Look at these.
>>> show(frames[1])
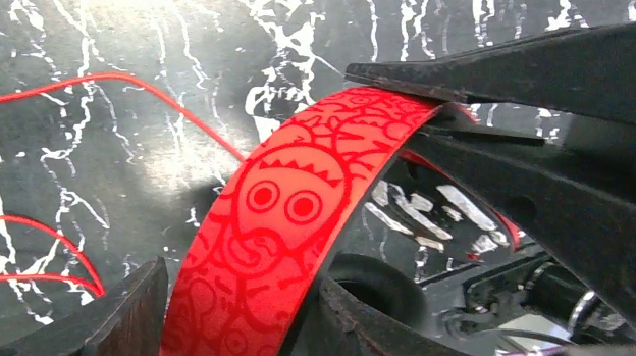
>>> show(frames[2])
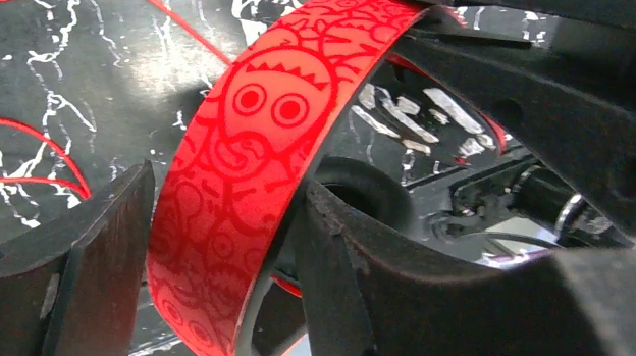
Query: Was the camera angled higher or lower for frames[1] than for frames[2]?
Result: Higher.
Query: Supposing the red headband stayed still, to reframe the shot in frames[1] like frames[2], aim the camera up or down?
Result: Down.
